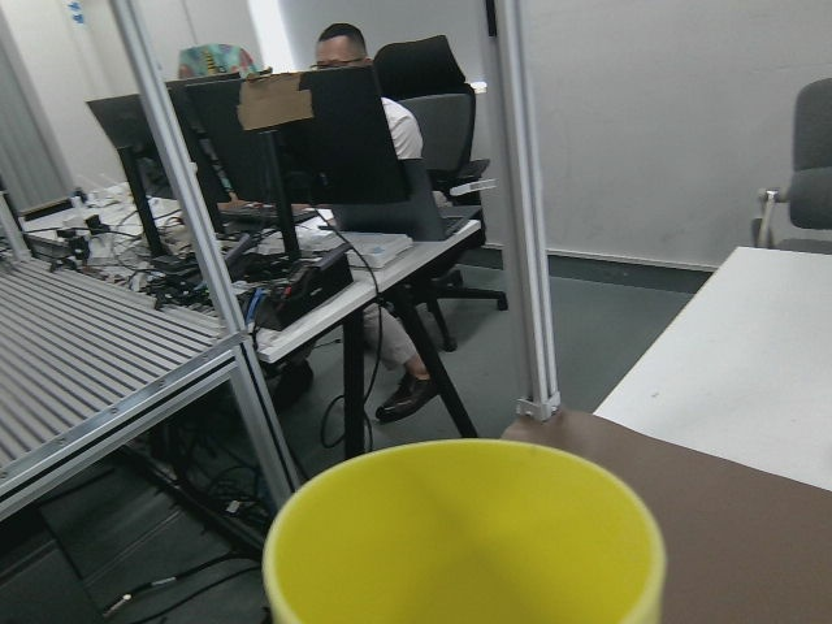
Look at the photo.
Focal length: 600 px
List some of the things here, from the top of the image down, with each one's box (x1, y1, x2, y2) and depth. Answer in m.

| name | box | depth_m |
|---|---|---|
| aluminum frame | [497, 0, 560, 421] | 0.558 |
| aluminum frame | [110, 0, 299, 502] | 1.096 |
| black computer monitor | [186, 66, 408, 204] | 1.358 |
| brown cardboard piece | [238, 73, 313, 130] | 1.328 |
| gray office chair | [751, 78, 832, 254] | 1.755 |
| black laptop | [330, 159, 481, 240] | 1.444 |
| aluminum frame | [0, 190, 31, 261] | 1.750 |
| brown mat | [503, 410, 832, 624] | 0.470 |

